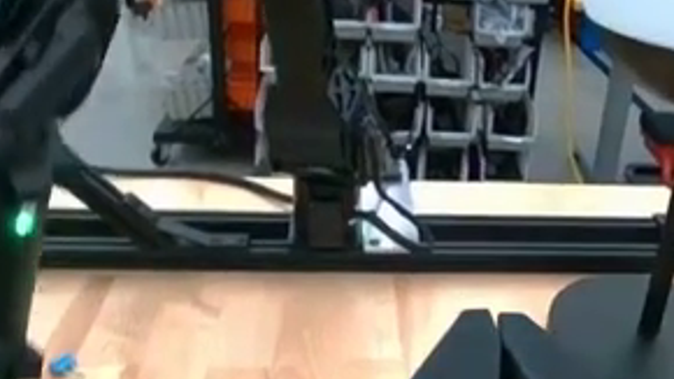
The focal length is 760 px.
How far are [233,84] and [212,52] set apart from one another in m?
0.128

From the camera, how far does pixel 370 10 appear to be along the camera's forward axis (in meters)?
2.222

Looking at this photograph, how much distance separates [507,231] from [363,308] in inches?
6.57

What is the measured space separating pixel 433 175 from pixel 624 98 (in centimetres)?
79.9

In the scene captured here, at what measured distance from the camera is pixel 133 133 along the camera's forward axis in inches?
117.94

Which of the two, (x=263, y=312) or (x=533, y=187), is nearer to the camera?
(x=263, y=312)

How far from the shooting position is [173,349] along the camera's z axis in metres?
0.563

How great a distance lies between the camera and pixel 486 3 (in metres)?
2.147

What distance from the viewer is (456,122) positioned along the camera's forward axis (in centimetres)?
231.4

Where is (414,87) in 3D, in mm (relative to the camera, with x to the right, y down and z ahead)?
(240, -304, 2244)

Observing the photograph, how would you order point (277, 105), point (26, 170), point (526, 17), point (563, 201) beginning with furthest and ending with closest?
point (526, 17) → point (563, 201) → point (277, 105) → point (26, 170)

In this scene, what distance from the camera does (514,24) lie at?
2.171m

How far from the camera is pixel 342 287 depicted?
0.638 meters

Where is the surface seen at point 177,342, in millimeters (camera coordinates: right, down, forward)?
(-116, 114, 571)

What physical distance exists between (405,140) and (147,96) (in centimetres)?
151.1

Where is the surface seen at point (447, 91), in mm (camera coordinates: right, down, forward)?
(338, -292, 2244)

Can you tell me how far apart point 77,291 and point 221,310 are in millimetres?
121

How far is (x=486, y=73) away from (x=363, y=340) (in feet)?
5.972

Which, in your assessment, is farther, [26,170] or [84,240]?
[84,240]

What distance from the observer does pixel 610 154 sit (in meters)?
2.614

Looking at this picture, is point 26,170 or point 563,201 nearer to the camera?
point 26,170

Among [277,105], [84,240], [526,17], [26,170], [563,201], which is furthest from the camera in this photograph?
[526,17]

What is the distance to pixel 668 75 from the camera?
414 millimetres
